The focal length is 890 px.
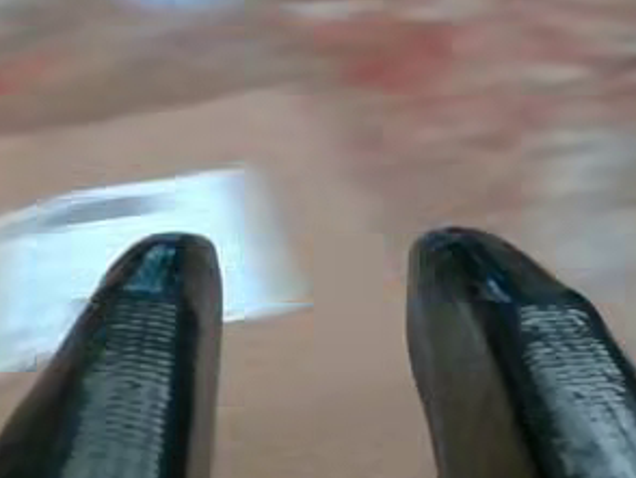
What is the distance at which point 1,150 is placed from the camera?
410 millimetres

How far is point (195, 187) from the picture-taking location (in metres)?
0.35

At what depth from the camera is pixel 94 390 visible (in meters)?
0.06

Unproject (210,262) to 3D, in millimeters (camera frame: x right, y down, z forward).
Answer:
(-12, 2, 93)

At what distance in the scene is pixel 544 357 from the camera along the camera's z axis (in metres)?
0.07

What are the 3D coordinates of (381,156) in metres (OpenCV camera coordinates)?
(0.029, -0.039, 0.417)

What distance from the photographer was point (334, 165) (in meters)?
0.37

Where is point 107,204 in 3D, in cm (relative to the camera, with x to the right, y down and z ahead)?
(-8.5, -1.4, 34.7)

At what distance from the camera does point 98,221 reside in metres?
0.34

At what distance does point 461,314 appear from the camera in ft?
0.26

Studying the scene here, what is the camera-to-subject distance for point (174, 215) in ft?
1.10

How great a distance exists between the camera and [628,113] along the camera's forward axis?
45.9cm
